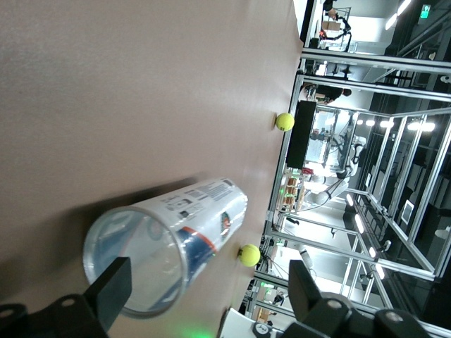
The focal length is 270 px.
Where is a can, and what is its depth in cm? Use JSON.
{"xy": [174, 218], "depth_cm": 18.8}
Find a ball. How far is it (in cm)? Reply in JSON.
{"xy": [249, 253], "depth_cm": 84.0}
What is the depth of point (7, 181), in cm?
12.4
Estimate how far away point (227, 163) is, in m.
0.494
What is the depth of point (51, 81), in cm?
13.4
